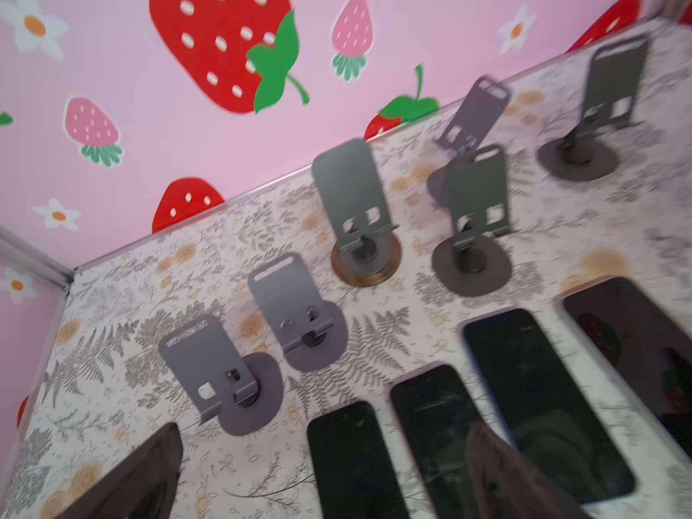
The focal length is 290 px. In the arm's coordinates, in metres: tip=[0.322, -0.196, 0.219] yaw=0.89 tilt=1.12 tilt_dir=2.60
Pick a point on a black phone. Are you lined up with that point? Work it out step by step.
Black phone: at (665, 348)
Spot straight below the gripper: (386, 478)
Error right in the picture ≈ 0.246 m
Error up in the picture ≈ 0.081 m
Picture right, in the arm's axes = (cos(yaw), sin(yaw)) = (cos(0.89), sin(0.89)) = (0.629, 0.777)
Picture up, in the arm's axes = (-sin(yaw), cos(yaw)) = (-0.777, 0.629)
Move = error right · picture right + error up · picture up = 0.246 · (0.629, 0.777) + 0.081 · (-0.777, 0.629) = (0.092, 0.242) m
Target = tip + move = (0.322, -0.196) + (0.092, 0.242) = (0.414, 0.046) m
Length of the move = √(0.092² + 0.242²) = 0.259 m
Lined up (within 0.02 m)? 0.259 ≥ 0.02, so no
